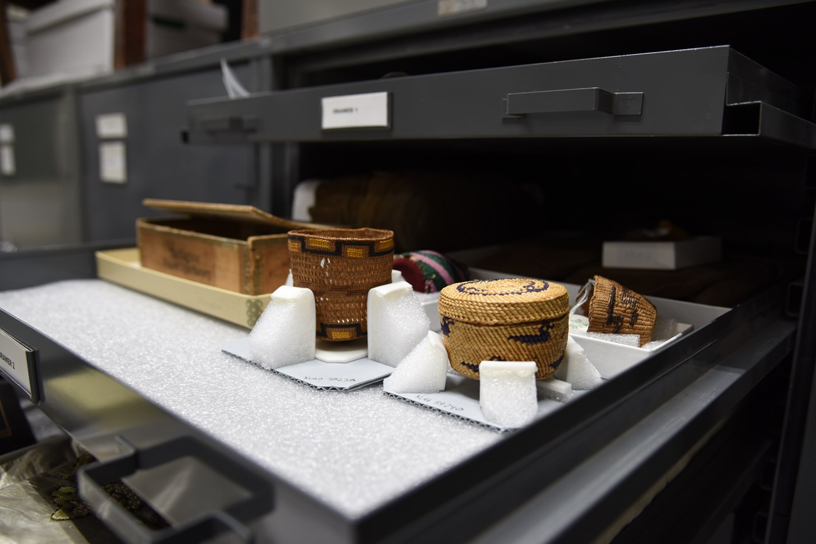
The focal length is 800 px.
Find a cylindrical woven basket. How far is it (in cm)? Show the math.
Position in the image: (504, 324)
Edges: (440, 322), (568, 324)
Apparent span = √((568 - 440)² + (324 - 322)²) = 128 px
True span ≈ 10.8 cm
Depth = focal length · true span / apparent span = 800 · 10.8 / 128 = 67.5 cm
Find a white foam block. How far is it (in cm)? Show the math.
Position in the image: (285, 329)
Edges: (268, 368), (302, 288)
Apparent span = √((302 - 268)² + (368 - 288)²) = 87 px
True span ≈ 8.3 cm
Depth = focal length · true span / apparent span = 800 · 8.3 / 87 = 76.3 cm
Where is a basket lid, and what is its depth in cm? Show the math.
Position in the image: (504, 301)
Edges: (439, 302), (568, 299)
Apparent span = √((568 - 439)² + (302 - 299)²) = 129 px
True span ≈ 11.0 cm
Depth = focal length · true span / apparent span = 800 · 11.0 / 129 = 68.2 cm
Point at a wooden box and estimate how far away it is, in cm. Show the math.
Position in the image: (218, 245)
Edges: (136, 233), (288, 255)
Apparent span = √((288 - 136)² + (255 - 233)²) = 154 px
True span ≈ 18.8 cm
Depth = focal length · true span / apparent span = 800 · 18.8 / 154 = 97.7 cm
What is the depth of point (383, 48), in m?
1.080
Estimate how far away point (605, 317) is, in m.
0.795
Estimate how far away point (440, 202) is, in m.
1.159
